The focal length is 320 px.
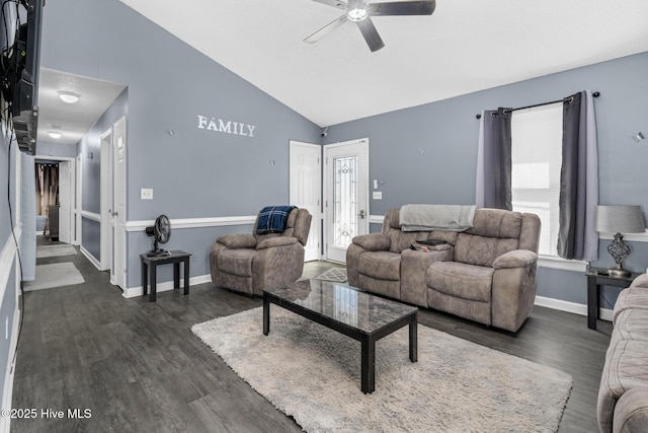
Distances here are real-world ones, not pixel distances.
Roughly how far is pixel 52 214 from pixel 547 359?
10.8 meters

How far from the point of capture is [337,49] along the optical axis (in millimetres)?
3703

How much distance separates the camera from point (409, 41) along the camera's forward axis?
131 inches

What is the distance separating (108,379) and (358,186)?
4160 mm

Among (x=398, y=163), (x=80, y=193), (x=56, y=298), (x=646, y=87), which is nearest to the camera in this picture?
(x=646, y=87)

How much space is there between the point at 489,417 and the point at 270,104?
4678 mm

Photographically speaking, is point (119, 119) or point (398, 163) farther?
point (398, 163)

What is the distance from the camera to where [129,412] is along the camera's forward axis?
1721 millimetres

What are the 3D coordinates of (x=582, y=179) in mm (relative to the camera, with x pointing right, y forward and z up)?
(2525, 3117, 356)

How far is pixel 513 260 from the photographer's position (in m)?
2.69

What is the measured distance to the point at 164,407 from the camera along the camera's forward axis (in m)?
1.76

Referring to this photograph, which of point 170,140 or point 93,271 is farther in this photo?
point 93,271

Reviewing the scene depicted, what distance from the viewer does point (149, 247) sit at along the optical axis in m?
3.88

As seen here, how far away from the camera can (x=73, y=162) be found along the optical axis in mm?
7488

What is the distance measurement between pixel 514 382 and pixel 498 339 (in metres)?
0.71

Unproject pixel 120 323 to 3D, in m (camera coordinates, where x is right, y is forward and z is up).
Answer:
(-1.85, 2.91, -0.98)

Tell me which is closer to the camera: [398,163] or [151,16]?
[151,16]

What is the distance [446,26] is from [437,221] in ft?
6.63

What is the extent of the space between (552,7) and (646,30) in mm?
816

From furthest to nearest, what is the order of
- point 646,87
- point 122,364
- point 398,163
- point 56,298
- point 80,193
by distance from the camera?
point 80,193 → point 398,163 → point 56,298 → point 646,87 → point 122,364

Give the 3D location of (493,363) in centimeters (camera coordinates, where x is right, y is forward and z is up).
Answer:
(116, 219, -101)

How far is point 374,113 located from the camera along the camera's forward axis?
5027mm

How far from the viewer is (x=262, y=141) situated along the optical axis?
492 cm
